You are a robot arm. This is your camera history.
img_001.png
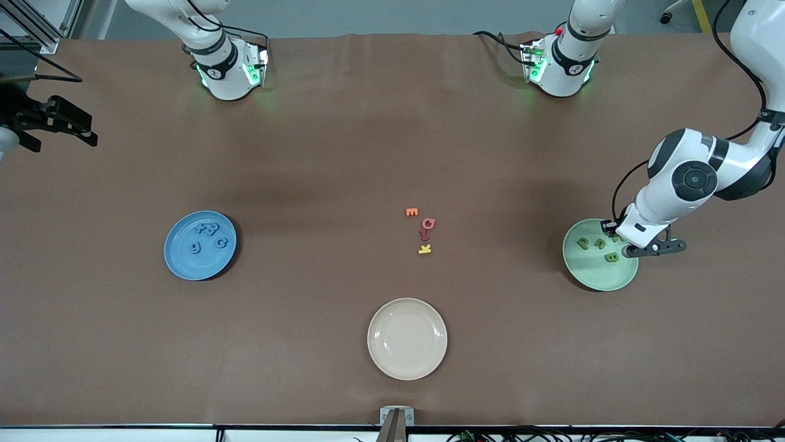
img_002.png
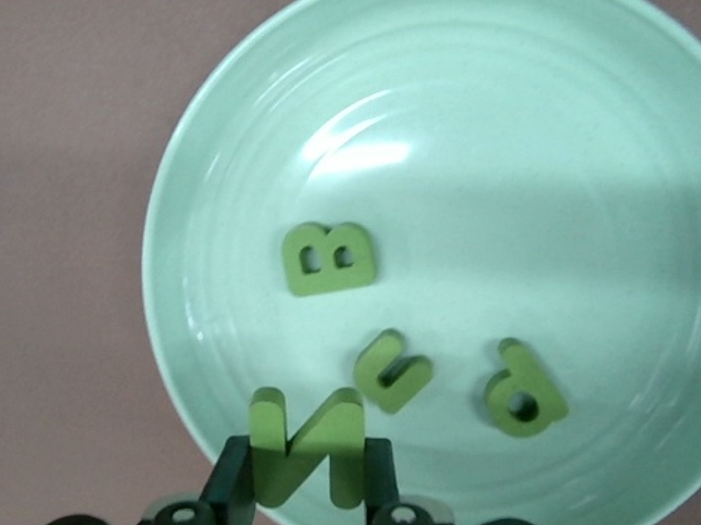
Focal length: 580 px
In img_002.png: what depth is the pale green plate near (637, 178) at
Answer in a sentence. The depth is 0.187 m.
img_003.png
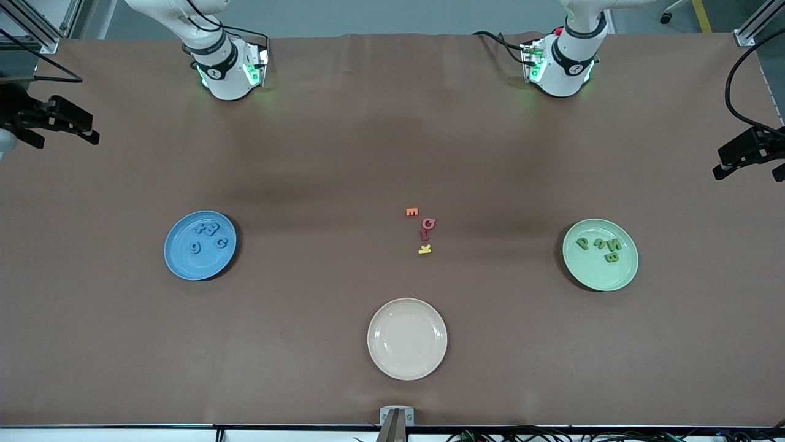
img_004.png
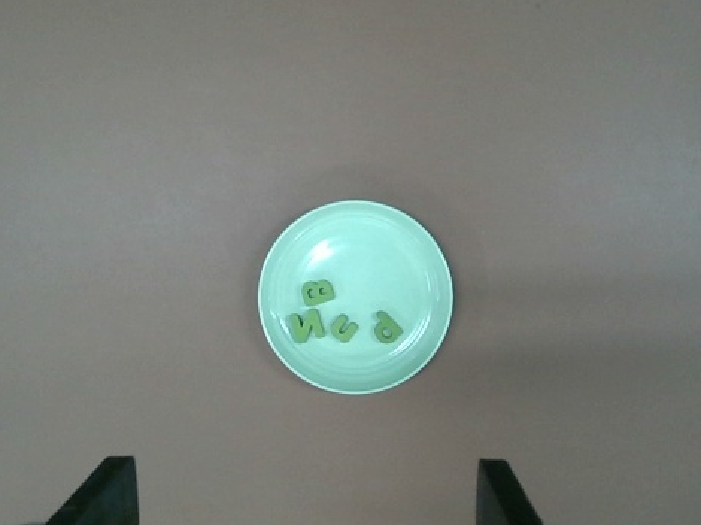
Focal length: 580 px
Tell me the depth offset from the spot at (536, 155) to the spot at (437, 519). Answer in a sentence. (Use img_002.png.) That's about -0.058 m.
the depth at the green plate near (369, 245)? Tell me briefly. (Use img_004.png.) Looks like 0.614 m.
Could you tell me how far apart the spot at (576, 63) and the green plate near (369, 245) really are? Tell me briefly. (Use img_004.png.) Around 0.290 m, point to point.
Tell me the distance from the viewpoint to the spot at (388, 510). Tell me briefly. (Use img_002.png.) Roughly 0.118 m from the viewpoint.
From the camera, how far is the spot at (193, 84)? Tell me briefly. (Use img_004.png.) Somewhere near 0.611 m.
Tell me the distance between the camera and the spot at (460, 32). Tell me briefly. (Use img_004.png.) Approximately 0.610 m.
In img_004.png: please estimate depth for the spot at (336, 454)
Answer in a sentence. Its depth is about 0.628 m.
